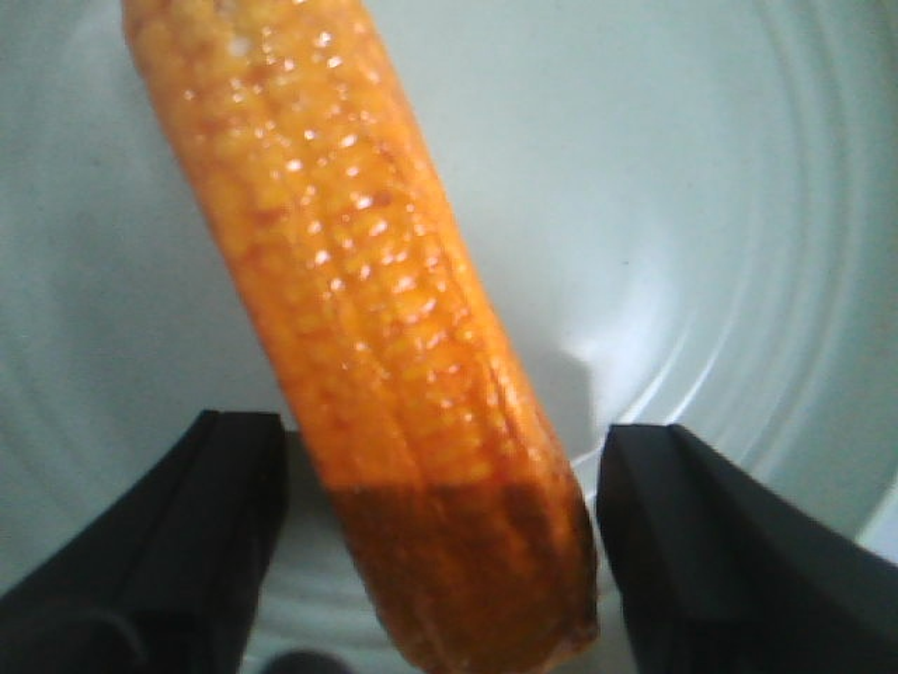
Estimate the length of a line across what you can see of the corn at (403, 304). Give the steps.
True size ≈ 3.2 cm
Endpoints: (273, 362), (474, 273)
Apparent size = √((474 - 273)² + (362 - 273)²) = 220 px
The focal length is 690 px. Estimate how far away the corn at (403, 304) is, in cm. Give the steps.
Depth = focal length · true size / apparent size = 690 · 3.2 / 220 = 10.0 cm
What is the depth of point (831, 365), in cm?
13.6
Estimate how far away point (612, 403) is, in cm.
14.1
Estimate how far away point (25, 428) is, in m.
0.125
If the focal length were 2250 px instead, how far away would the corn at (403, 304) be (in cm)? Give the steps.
Depth = focal length · true size / apparent size = 2250 · 3.2 / 220 = 32.7 cm
